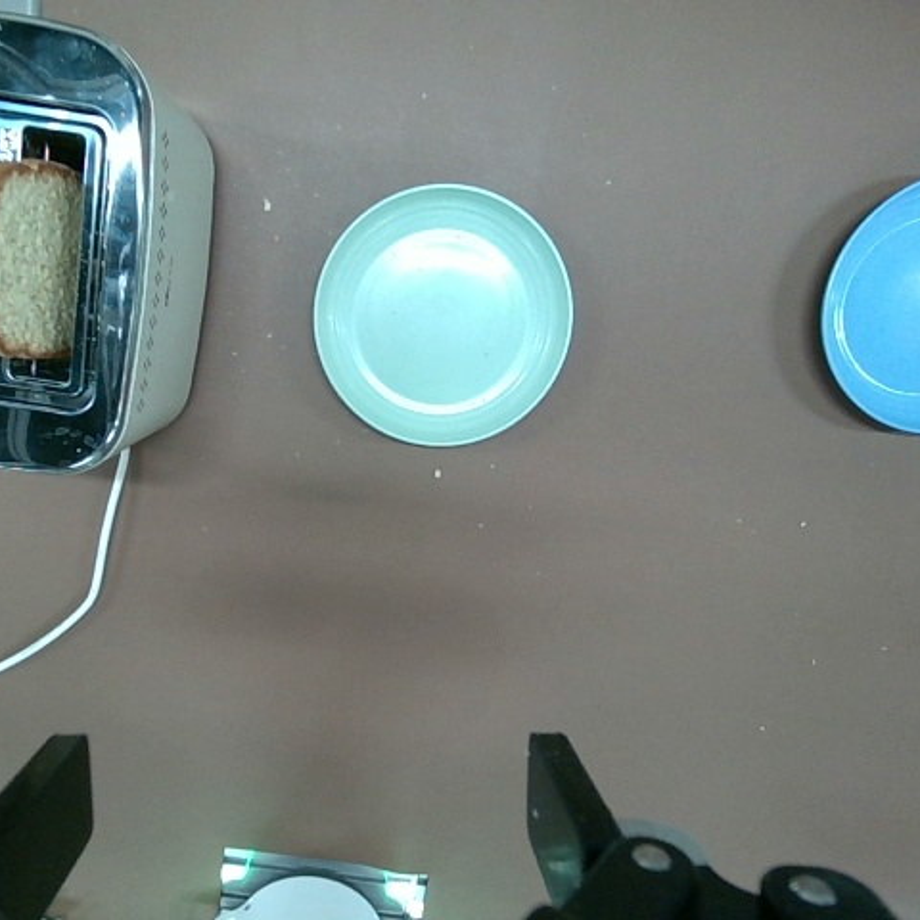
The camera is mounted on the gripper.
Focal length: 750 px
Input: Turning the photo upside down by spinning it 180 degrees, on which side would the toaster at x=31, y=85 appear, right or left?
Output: Right
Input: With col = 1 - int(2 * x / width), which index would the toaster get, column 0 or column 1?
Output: Column 1
